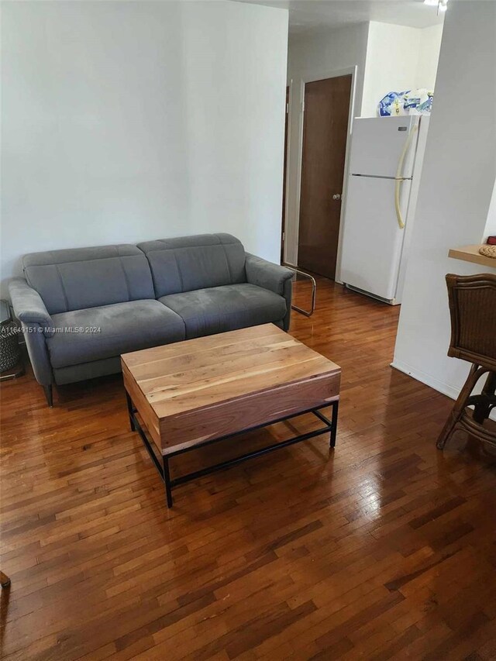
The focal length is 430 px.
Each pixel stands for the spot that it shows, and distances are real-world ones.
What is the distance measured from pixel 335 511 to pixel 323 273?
146 inches

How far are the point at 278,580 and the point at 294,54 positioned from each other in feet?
17.0

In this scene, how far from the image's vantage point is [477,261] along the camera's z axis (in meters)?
2.08

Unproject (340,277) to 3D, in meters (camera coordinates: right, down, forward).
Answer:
(1.04, -0.59, 4.82)

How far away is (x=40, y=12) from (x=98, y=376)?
241 cm

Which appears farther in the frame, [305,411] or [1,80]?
[1,80]

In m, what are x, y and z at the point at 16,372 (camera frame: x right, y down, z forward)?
(-1.62, 0.29, 3.00)

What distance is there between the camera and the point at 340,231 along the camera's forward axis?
4785mm

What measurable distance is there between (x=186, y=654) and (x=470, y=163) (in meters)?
2.58

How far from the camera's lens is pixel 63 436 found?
7.76ft

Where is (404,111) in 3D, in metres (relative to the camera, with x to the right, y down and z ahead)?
(1.41, -1.99, 3.89)

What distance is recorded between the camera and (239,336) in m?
2.46

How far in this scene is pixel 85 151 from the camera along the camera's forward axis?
320cm

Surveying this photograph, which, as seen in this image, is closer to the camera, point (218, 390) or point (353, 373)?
point (218, 390)

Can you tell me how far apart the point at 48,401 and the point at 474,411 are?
8.10ft

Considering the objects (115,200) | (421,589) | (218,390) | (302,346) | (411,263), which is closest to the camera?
(421,589)

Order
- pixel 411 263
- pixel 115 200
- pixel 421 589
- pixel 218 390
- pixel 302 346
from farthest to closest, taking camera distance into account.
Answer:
1. pixel 115 200
2. pixel 411 263
3. pixel 302 346
4. pixel 218 390
5. pixel 421 589

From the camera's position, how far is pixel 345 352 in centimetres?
331

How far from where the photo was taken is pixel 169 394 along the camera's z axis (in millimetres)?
1867

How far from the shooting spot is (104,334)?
2627mm

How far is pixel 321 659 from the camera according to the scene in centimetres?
134

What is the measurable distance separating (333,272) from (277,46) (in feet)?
7.71
